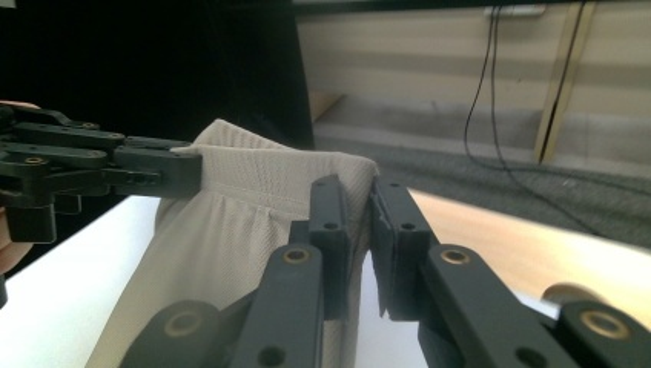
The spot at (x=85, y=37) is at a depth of 95.0 cm.
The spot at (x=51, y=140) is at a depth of 17.4 cm.
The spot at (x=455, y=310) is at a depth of 5.6 cm.
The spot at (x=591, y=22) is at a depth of 101.6 cm.
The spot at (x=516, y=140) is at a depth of 150.7 cm.
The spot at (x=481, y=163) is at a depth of 143.2 cm.
